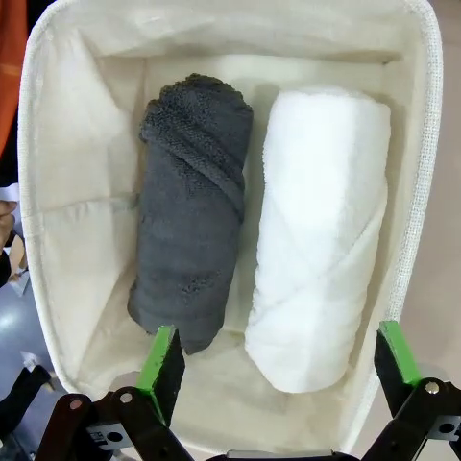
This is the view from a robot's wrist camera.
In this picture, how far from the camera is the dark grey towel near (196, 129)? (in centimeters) 20.6 centimetres
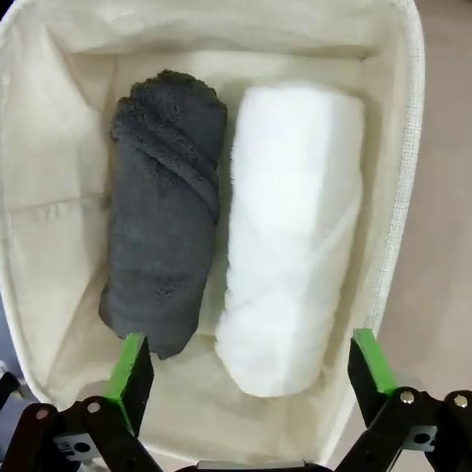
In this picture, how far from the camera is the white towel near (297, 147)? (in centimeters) 17.9 centimetres
